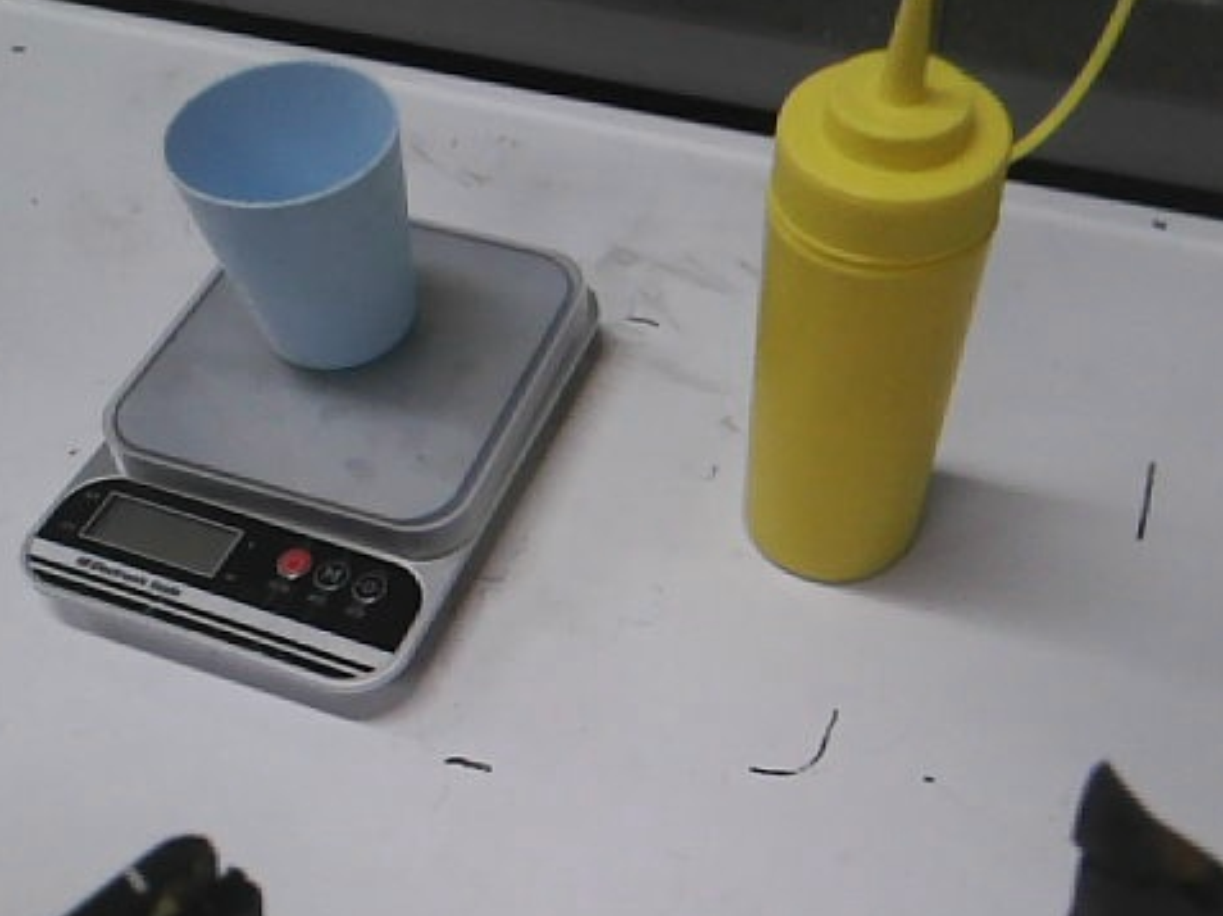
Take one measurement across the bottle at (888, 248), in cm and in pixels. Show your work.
Actual size ≈ 6.4 cm
Edges: (767, 198), (980, 286)
Apparent size = √((980 − 767)² + (286 − 198)²) = 230 px
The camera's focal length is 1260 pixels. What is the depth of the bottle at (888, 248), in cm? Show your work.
Depth = focal length × actual size / apparent size = 1260 × 6.4 / 230 = 35.1 cm
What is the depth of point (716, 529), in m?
0.462
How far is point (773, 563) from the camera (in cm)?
45.2
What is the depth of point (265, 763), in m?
0.411
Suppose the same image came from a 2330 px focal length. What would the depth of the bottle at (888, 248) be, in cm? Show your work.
Depth = focal length × actual size / apparent size = 2330 × 6.4 / 230 = 64.8 cm
